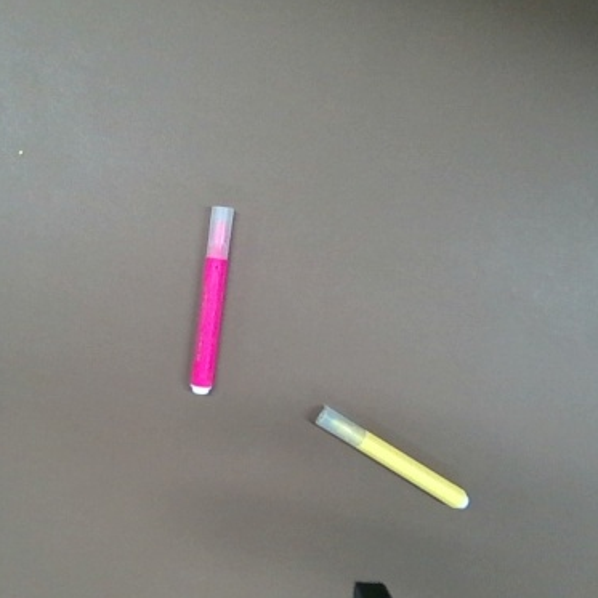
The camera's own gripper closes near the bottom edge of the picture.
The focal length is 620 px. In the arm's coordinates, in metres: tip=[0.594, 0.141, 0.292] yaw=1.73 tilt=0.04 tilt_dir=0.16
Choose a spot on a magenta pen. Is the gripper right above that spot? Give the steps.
Magenta pen: pixel (210, 302)
Where the gripper would land: (199, 391)
Error right in the image ≈ 0.009 m
Error up in the image ≈ 0.063 m
Image right, in the arm's axes = (cos(yaw), sin(yaw)) = (cos(1.73), sin(1.73)) = (-0.159, 0.987)
Image up, in the arm's axes = (-sin(yaw), cos(yaw)) = (-0.987, -0.159)
Move = error right × image right + error up × image up = 0.009 × (-0.159, 0.987) + 0.063 × (-0.987, -0.159) = (-0.064, -0.001) m
New position = tip + move = (0.594, 0.141) + (-0.064, -0.001) = (0.530, 0.140) m
Distance to move = √((-0.064)² + (-0.001)²) = 0.064 m
Lined up (within 0.02 m)? 0.064 ≥ 0.02, so no
